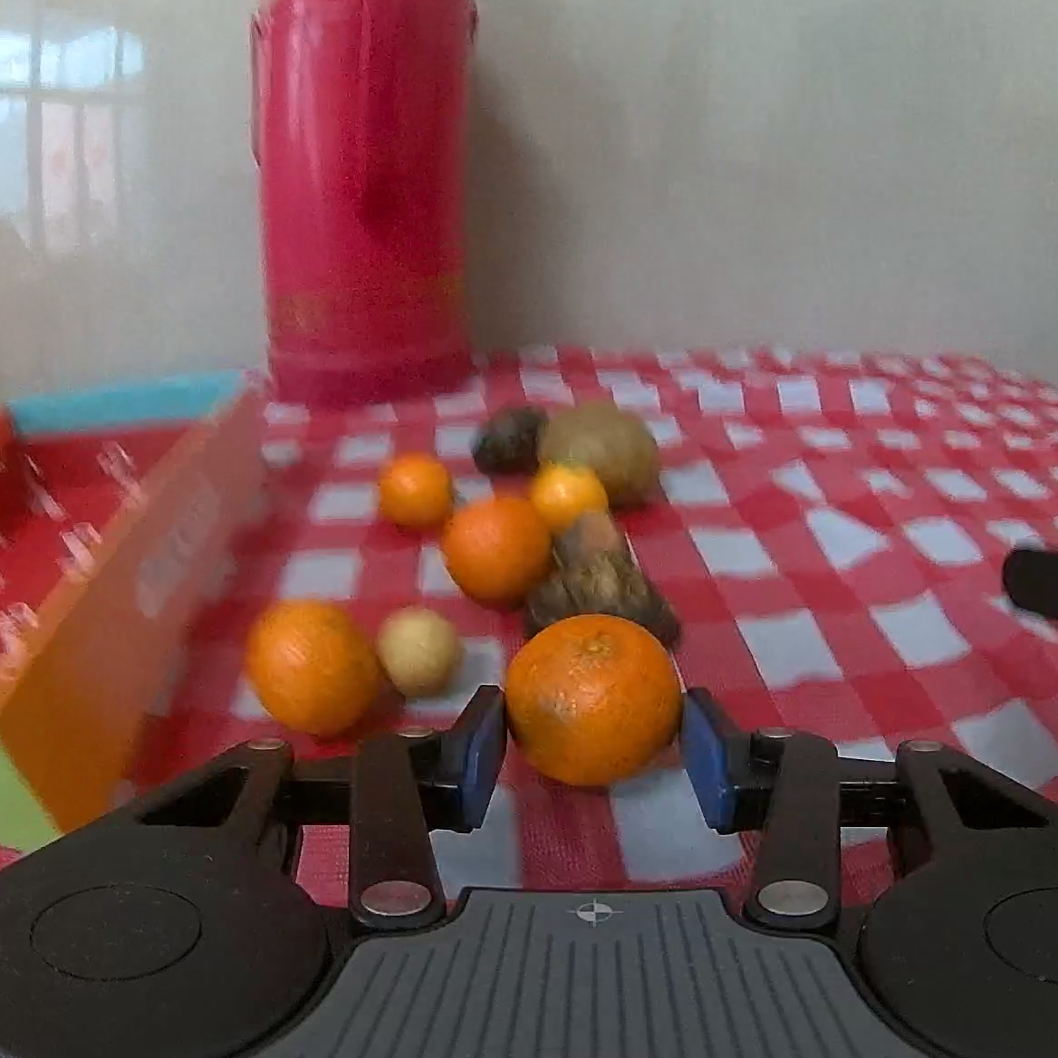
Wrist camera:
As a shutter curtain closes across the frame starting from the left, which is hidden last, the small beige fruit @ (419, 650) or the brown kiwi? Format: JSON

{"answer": "the brown kiwi"}

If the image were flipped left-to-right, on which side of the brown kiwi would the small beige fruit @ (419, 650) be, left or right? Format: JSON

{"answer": "right"}

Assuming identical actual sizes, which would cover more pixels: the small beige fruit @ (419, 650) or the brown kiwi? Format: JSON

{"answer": "the small beige fruit"}

